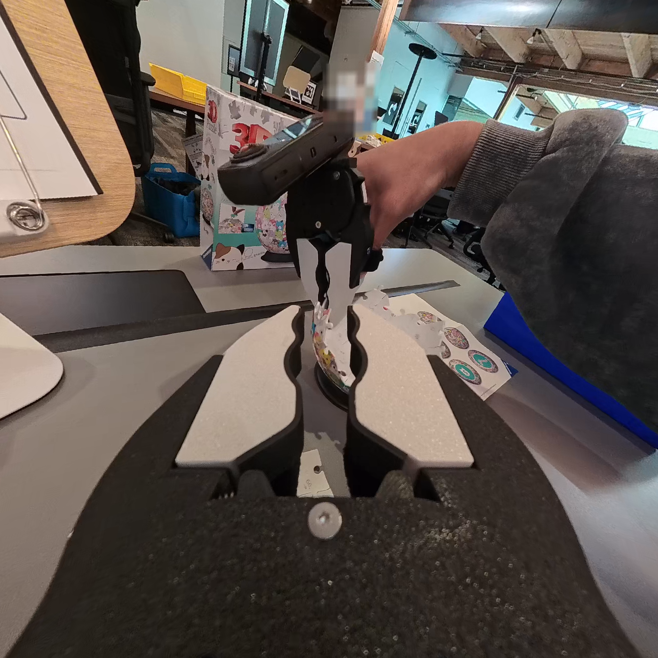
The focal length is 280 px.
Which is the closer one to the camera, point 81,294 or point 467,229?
point 81,294

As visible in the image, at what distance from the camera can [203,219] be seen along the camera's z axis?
0.355 m

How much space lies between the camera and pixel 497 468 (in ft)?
0.200

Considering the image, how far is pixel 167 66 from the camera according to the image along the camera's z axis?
4.016 metres

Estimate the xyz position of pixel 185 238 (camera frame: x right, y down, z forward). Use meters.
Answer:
(-0.918, -0.581, 1.770)

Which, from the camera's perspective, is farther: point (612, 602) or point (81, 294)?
point (81, 294)

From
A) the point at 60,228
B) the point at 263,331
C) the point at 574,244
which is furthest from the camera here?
the point at 574,244

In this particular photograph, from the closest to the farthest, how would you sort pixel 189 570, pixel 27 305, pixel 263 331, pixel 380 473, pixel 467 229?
pixel 189 570 < pixel 380 473 < pixel 263 331 < pixel 27 305 < pixel 467 229

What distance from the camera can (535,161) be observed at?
205 mm

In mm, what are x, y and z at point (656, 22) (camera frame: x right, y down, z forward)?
(3056, -2867, 2579)

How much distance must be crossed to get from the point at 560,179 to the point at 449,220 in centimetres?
450.6

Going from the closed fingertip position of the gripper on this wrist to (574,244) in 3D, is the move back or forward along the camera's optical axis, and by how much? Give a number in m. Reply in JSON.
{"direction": "forward", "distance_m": 0.055}

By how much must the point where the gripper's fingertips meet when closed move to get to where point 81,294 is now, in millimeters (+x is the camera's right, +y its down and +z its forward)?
(-242, -24, 128)

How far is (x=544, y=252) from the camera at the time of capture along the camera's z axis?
0.209 meters

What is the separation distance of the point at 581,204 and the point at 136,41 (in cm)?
155.1

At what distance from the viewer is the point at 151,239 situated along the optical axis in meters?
1.639

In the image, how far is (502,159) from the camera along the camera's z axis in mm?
219

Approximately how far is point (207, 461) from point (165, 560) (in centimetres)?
2.0

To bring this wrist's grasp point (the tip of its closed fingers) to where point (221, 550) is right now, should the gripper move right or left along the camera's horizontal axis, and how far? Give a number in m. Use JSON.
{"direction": "left", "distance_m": 0.016}

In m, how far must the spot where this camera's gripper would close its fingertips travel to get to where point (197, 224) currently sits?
1.937

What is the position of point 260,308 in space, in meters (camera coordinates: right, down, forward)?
(-0.084, -0.026, 0.343)

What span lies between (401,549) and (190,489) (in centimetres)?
4.2

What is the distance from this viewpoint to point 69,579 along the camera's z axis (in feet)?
0.149

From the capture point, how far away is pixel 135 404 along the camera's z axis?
205mm

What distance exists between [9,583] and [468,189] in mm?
375

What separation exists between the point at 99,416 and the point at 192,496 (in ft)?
0.624

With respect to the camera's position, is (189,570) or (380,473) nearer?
(189,570)
